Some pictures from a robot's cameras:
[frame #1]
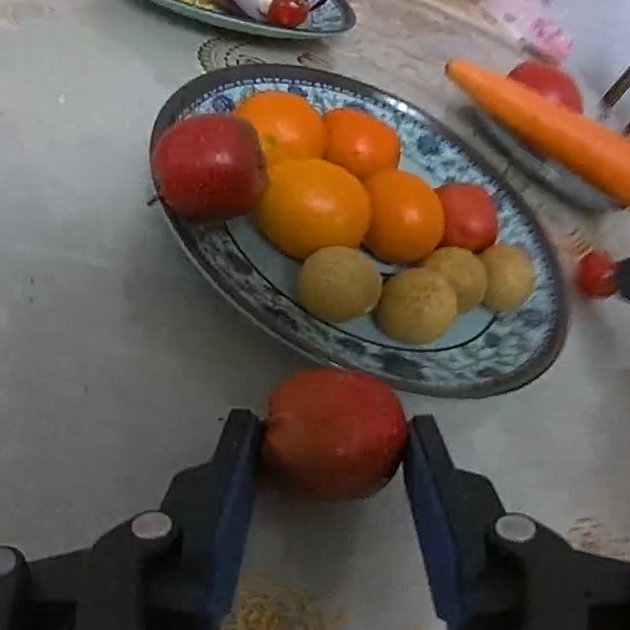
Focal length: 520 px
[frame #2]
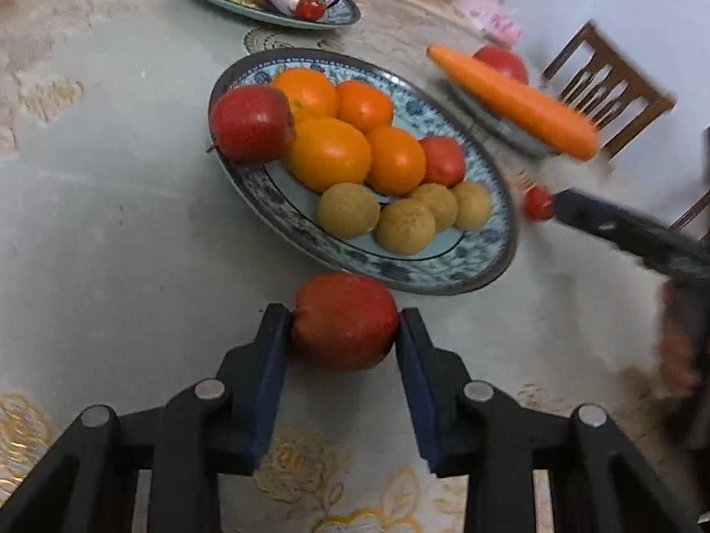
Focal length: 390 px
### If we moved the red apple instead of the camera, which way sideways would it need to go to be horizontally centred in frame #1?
left

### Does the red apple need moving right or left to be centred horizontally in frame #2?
left

